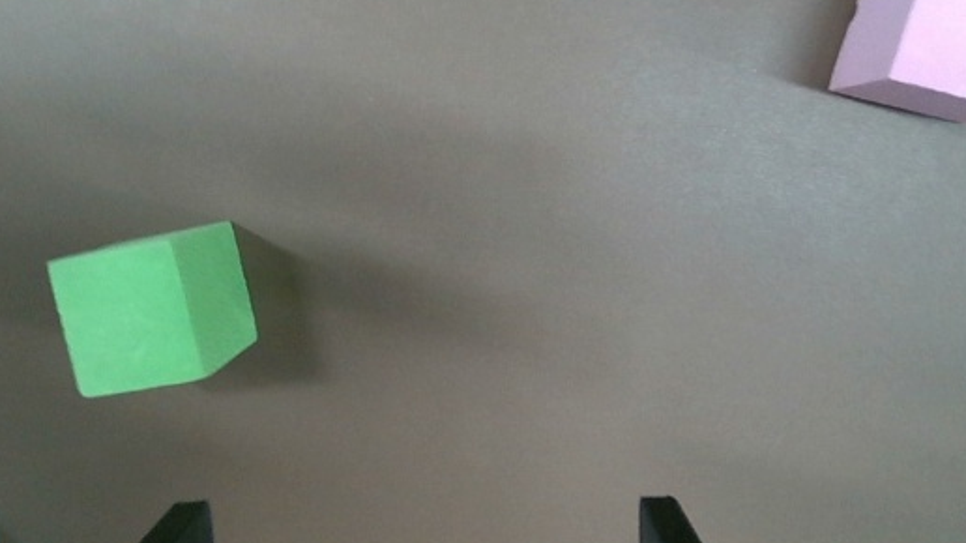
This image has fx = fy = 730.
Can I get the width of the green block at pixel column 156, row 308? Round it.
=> My estimate is 3 in.
